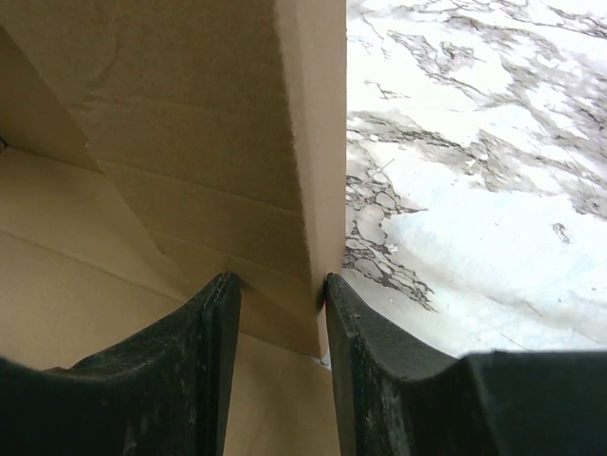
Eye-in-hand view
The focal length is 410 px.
Give me the direct distance from point (589, 111) to point (75, 217).
Options: 63.9 cm | 32.5 cm
Answer:
32.5 cm
Point (51, 37) is less than 4 cm from camera, true?
Options: No | Yes
Answer:
No
Along the viewing direction, how far away is point (459, 348)?
Options: 19.1 cm | 13.3 cm
Answer:
19.1 cm
Depth of point (544, 412) from the viewer?
Options: 3.0 cm | 5.2 cm | 8.8 cm | 15.1 cm
Answer:
3.0 cm
Can you tell me which is farther away, point (204, 298) or point (75, 217)?
Options: point (75, 217) | point (204, 298)
Answer:
point (75, 217)
Has point (278, 226) got more than 6 cm of space between it and the camera?
Options: No | Yes
Answer:
Yes
